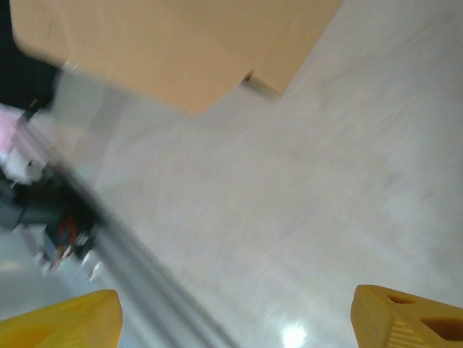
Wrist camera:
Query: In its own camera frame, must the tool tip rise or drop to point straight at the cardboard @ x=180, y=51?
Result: Up
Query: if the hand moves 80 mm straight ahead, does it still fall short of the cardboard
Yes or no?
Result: Yes
